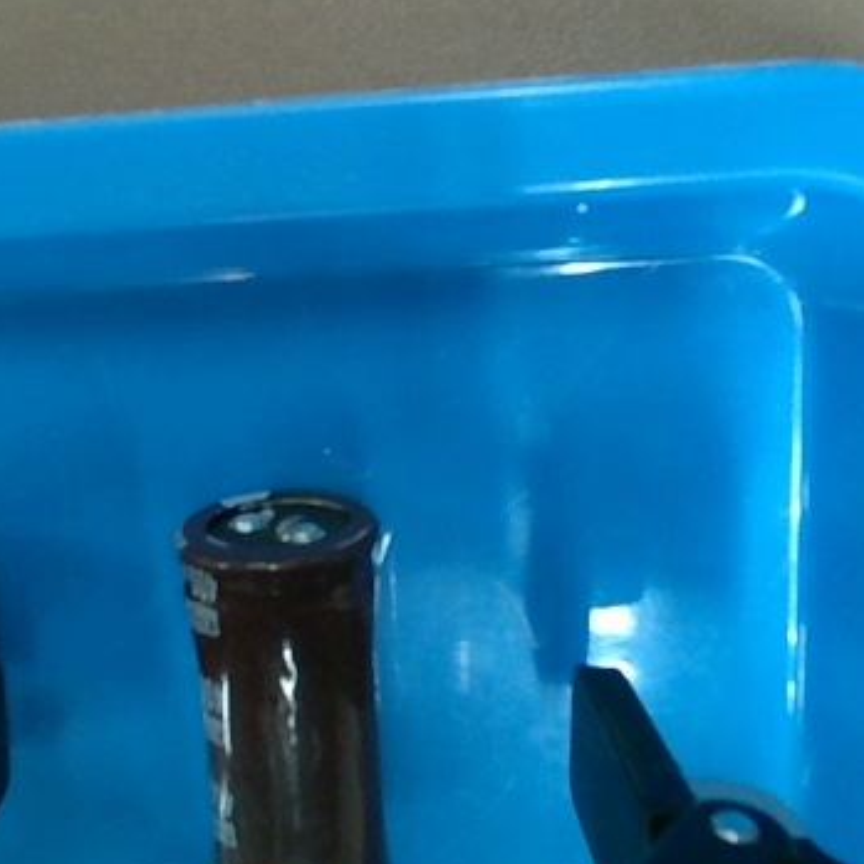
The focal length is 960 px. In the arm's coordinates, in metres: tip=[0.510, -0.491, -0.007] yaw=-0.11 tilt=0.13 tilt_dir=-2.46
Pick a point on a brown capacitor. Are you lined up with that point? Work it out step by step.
Brown capacitor: at (288, 704)
Where the gripper would land: (289, 717)
Error right in the picture ~ 0.005 m
Error up in the picture ~ 0.019 m
Picture right, in the arm's axes = (cos(yaw), sin(yaw)) = (cos(-0.11), sin(-0.11)) = (0.994, -0.110)
Picture up, in the arm's axes = (-sin(yaw), cos(yaw)) = (0.110, 0.994)
Move = error right * picture right + error up * picture up = 0.005 * (0.994, -0.110) + 0.019 * (0.110, 0.994) = (0.007, 0.018) m
Goal = tip + move = (0.510, -0.491) + (0.007, 0.018) = (0.517, -0.473) m
Distance to move = sqrt(0.007**2 + 0.018**2) = 0.019 m
Lined up (within 0.02 m)? 0.019 < 0.02, so yes
